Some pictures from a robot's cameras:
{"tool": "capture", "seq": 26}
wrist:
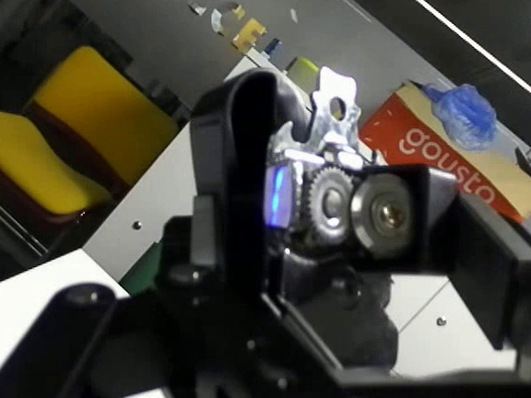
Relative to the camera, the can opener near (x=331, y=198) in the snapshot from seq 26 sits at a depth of 0.16 metres.
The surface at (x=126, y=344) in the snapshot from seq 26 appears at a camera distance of 0.11 metres.
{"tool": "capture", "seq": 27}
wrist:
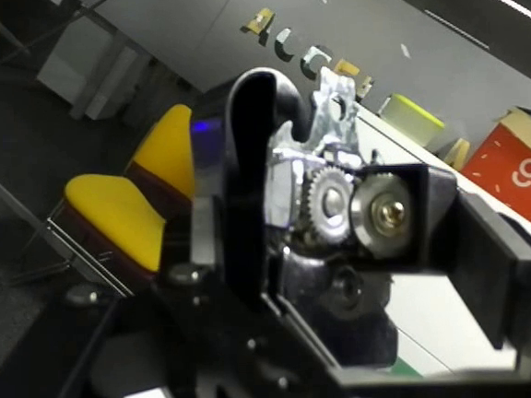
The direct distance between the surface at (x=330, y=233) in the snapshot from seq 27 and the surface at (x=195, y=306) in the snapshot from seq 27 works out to 0.06 metres.
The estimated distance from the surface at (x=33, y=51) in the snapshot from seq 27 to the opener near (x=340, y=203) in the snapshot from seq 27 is 4.56 metres.
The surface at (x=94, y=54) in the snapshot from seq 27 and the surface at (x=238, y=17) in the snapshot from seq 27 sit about 2.13 metres from each other.
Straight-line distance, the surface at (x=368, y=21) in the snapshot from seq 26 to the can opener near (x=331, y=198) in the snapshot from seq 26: 2.14 metres.
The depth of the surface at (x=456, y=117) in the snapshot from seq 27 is 2.08 metres.
